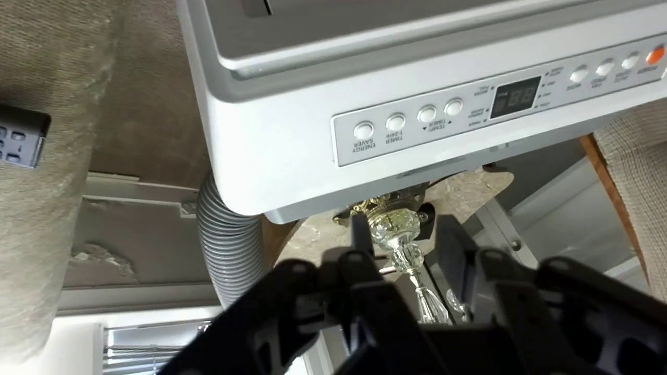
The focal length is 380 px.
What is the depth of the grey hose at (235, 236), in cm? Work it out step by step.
Physical size ≈ 12.5 cm
Endpoints: (200, 241), (261, 233)
Size in pixels = sqrt((261 - 200)^2 + (241 - 233)^2) = 62 px
Distance from the camera = focal length * physical size / size in pixels = 380 * 12.5 / 62 = 76.6 cm
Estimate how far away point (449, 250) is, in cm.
15.1
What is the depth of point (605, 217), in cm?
161.0
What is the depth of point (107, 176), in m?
1.279
